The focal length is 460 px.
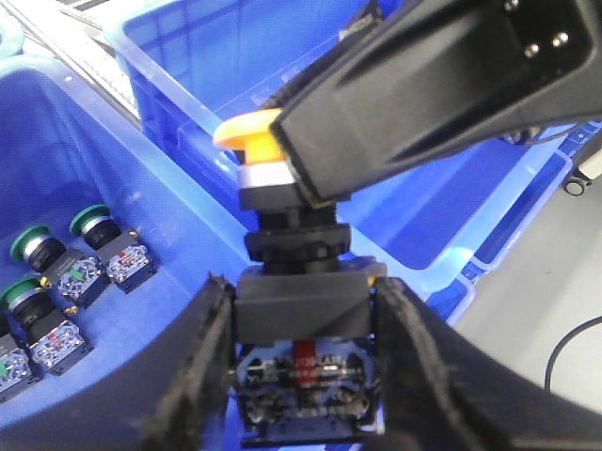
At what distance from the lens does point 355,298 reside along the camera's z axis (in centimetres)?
10.9

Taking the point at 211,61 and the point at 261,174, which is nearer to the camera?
the point at 261,174

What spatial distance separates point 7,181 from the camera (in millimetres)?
376

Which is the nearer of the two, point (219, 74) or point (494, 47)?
point (494, 47)

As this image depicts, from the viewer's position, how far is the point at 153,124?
15.57 inches

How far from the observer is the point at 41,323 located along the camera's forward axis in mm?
359

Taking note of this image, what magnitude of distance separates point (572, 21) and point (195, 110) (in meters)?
0.261

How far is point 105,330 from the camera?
388mm

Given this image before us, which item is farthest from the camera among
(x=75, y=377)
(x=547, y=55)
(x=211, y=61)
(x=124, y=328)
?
(x=211, y=61)

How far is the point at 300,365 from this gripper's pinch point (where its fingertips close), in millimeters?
7

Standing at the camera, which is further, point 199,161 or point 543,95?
point 199,161

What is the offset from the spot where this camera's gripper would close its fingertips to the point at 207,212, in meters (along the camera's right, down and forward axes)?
(-0.058, -0.029, 0.169)

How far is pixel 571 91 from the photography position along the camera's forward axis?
0.362 feet

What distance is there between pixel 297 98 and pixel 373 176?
2.7cm

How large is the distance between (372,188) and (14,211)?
355mm

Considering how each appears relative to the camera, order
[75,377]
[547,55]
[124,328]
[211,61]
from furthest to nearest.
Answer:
[211,61] → [124,328] → [75,377] → [547,55]

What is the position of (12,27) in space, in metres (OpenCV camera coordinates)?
(-0.214, -0.132, 0.346)

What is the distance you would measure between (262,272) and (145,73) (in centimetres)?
27.4

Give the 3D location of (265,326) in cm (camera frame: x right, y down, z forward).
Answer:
(-0.8, 2.8, 10.8)

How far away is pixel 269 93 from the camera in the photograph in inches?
22.01

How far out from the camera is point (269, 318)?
0.108m

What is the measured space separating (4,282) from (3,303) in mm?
40

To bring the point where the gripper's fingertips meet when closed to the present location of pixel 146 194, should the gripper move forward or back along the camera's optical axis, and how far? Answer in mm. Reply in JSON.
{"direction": "forward", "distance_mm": 216}

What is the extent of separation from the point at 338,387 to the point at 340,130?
2.44 inches

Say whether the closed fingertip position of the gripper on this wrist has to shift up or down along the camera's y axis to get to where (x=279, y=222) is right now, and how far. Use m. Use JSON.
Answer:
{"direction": "up", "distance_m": 0.029}

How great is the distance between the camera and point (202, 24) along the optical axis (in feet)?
1.415

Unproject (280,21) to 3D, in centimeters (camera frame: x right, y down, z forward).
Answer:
(-2.3, -20.2, 50.8)
